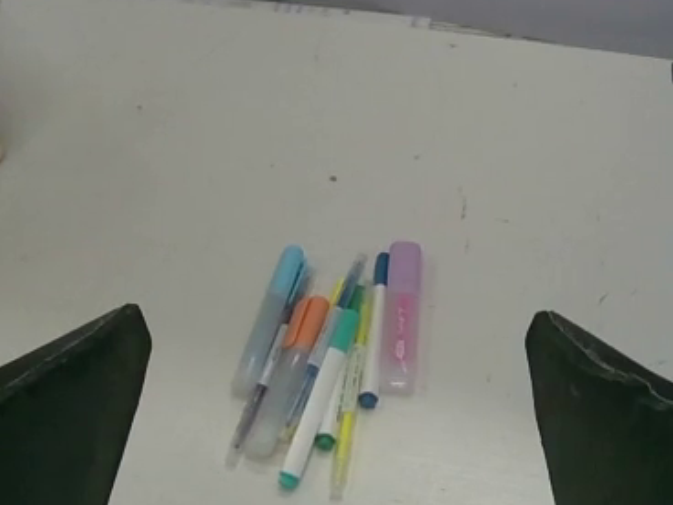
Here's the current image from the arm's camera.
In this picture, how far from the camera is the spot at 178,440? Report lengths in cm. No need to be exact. 47 centimetres
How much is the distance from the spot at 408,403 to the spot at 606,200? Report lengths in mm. 237 millimetres
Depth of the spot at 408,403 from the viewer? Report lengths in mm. 471 millimetres
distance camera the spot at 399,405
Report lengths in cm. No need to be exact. 47 centimetres
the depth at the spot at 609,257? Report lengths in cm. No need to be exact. 53 centimetres
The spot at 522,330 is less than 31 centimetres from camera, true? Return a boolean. false
